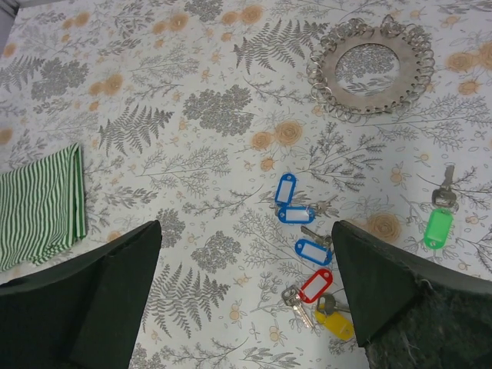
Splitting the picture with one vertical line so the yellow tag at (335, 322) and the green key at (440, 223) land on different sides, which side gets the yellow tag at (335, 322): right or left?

left

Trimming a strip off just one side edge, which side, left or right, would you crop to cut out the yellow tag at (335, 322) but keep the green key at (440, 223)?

left

